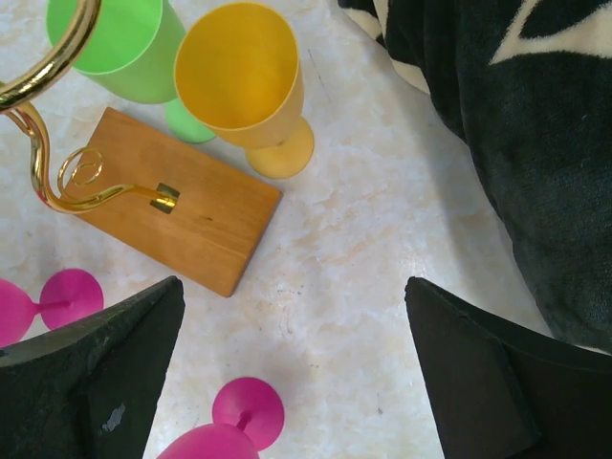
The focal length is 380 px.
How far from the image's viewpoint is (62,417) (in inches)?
2.87

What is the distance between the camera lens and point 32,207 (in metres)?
0.42

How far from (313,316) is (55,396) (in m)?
0.32

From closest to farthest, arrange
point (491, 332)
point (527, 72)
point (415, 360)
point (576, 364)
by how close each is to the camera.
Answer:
point (576, 364) < point (491, 332) < point (527, 72) < point (415, 360)

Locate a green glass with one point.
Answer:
[120,43]

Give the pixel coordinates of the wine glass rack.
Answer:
[182,206]

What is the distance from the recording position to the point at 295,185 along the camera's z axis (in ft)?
1.28

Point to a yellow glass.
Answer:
(244, 81)

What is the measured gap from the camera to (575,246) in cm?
21.8

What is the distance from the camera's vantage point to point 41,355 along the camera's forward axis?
2.80 inches

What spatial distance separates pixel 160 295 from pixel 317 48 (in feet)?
1.17

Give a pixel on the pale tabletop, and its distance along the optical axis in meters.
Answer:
(354, 258), 0.380 meters

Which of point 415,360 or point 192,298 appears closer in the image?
point 415,360

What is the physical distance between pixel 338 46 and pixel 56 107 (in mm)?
324

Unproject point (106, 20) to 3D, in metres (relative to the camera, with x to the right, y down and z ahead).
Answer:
(-0.156, -0.166, 0.289)

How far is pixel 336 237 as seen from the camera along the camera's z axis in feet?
1.26

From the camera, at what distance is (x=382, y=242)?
37.9 centimetres

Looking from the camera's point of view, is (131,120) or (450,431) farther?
(131,120)

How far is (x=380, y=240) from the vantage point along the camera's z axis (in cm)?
37.9

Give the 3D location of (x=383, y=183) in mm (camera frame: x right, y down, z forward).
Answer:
(80, -51, 383)

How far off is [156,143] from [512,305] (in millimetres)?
393
